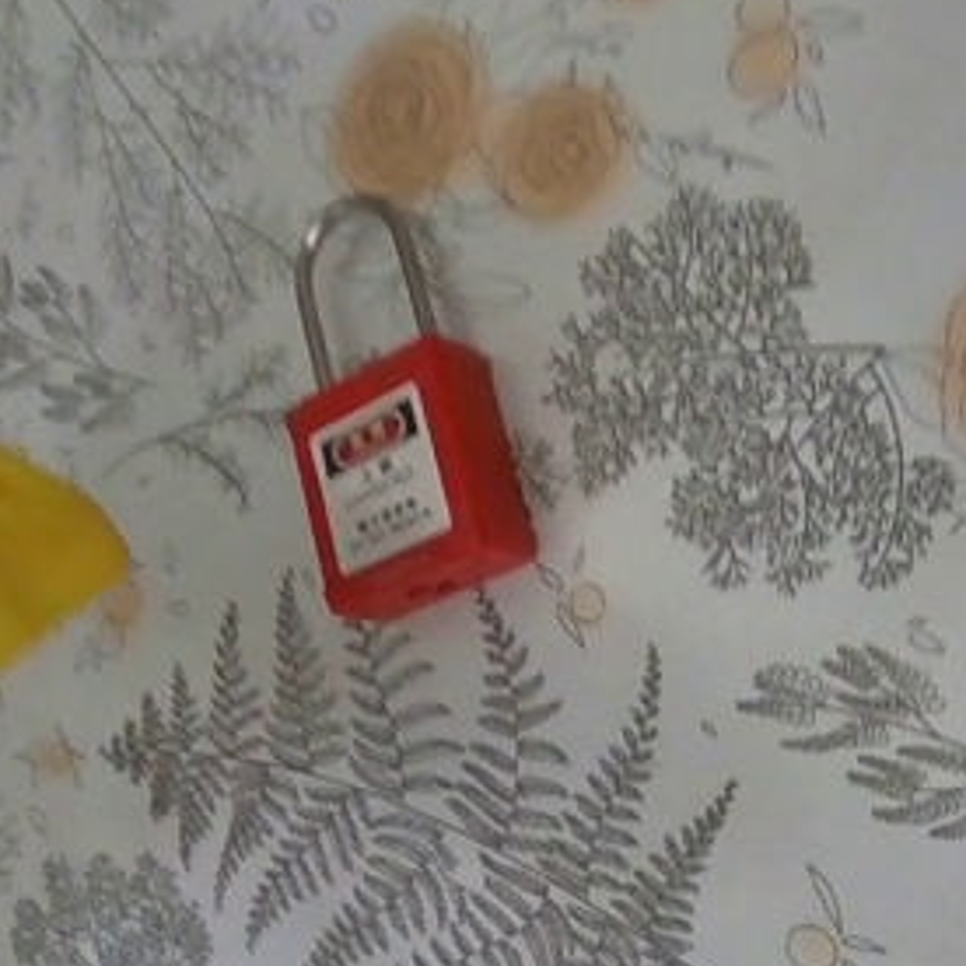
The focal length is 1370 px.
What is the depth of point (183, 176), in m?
0.332
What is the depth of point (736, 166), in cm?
24.6
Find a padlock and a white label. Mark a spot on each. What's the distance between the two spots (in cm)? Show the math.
Padlock: pixel (418, 516), depth ≈ 25.7 cm
White label: pixel (372, 456), depth ≈ 26.5 cm
Difference in the image plane ≈ 1.5 cm
Depth difference = 26.5 - 25.7 = 0.8 cm
Distance = √(difference in the image plane² + depth difference²) = √(1.5² + 0.8²) = 1.7 cm
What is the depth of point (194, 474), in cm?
32.2
